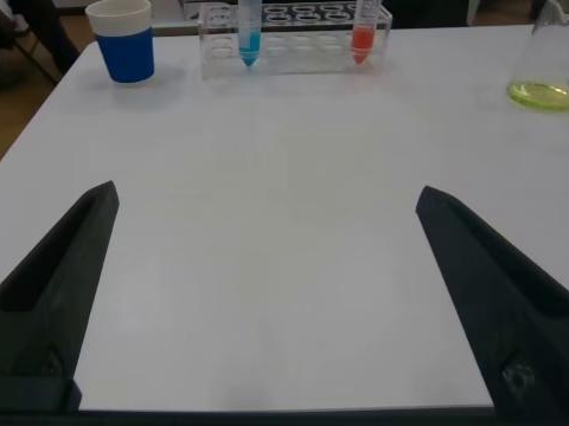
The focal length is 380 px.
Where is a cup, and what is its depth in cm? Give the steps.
Pixel: (117, 17)
Opposite edges: (99, 42), (152, 40)
Size in pixels = sqrt((152 - 99)^2 + (42 - 40)^2) = 53 px
Actual size: about 6.3 cm
Distance = focal length * actual size / size in pixels = 380 * 6.3 / 53 = 45.2 cm
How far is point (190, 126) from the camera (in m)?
0.425
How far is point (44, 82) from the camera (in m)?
2.209
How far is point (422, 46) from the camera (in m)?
0.567
